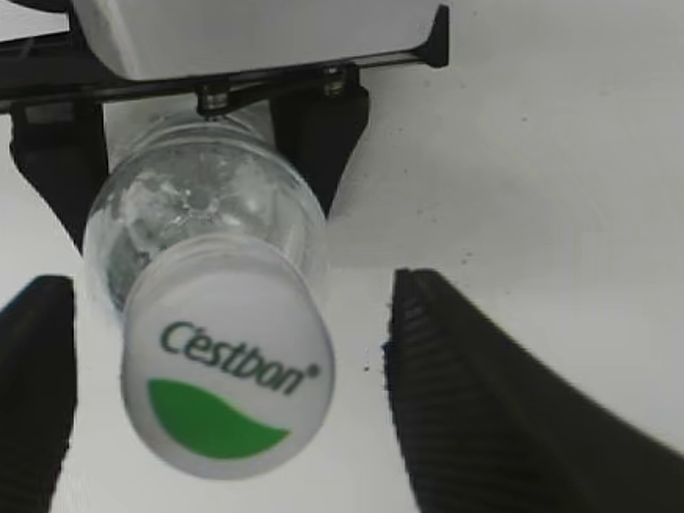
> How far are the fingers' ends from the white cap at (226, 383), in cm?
1.4
